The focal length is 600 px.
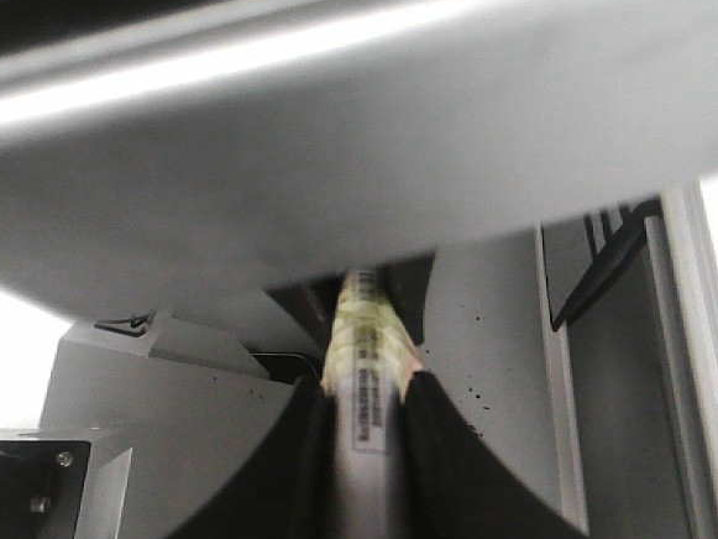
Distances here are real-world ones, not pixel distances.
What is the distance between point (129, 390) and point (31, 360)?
10.0cm

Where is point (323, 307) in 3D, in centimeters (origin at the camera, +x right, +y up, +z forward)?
(-0.9, -0.9, 14.8)

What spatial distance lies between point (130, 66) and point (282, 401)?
0.903m

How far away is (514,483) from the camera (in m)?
0.078

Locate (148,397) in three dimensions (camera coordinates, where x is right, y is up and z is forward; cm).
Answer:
(-20.2, -12.3, 59.1)

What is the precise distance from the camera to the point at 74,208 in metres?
0.038

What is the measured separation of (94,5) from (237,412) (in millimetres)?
764

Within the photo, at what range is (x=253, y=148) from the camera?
0.036 metres

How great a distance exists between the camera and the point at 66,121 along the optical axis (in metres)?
0.034

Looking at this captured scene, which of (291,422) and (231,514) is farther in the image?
(291,422)

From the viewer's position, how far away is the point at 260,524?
0.069 metres

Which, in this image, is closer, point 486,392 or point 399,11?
point 399,11

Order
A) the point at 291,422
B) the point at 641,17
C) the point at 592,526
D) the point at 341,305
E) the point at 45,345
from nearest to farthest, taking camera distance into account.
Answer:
the point at 641,17
the point at 291,422
the point at 341,305
the point at 45,345
the point at 592,526

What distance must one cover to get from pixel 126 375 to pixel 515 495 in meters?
0.541

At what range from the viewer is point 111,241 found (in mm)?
41

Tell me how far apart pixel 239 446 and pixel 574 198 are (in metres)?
0.773

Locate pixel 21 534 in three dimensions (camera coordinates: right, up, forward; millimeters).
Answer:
(-177, -139, 326)

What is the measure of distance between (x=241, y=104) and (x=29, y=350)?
52.6 centimetres

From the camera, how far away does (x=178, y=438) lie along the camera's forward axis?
2.082ft

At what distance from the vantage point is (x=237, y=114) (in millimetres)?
34

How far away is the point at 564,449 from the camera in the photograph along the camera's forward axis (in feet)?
2.128

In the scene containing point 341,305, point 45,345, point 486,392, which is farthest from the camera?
point 486,392

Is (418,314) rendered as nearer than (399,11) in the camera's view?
No
